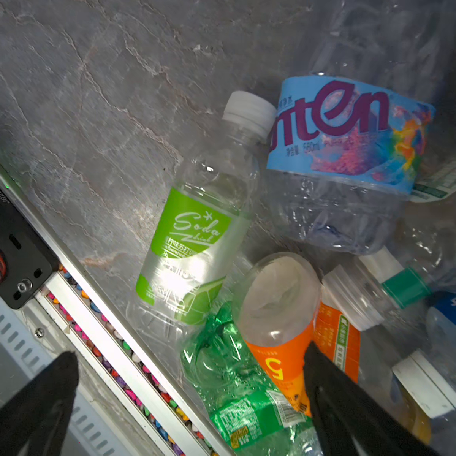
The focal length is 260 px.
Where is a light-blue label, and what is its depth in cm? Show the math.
Pixel: (350, 129)
Opposite edges: (276, 118), (425, 144)
Apparent size = sqrt((425 - 276)^2 + (144 - 118)^2) = 151 px
Real size ≈ 8.3 cm
Distance from the camera = focal length * real size / apparent size = 260 * 8.3 / 151 = 14.3 cm
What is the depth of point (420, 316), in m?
0.192
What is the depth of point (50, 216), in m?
0.241
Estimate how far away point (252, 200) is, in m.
0.158
